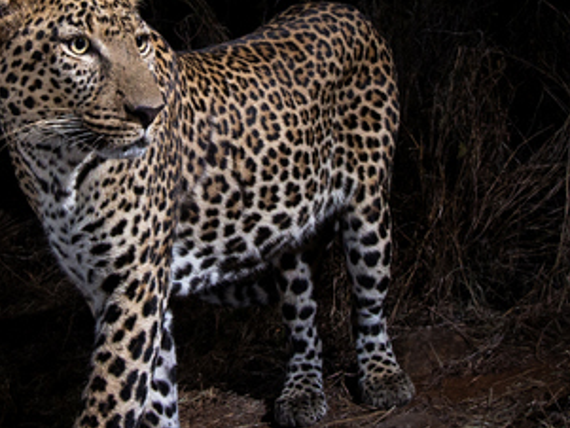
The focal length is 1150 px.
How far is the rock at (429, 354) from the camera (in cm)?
517.6
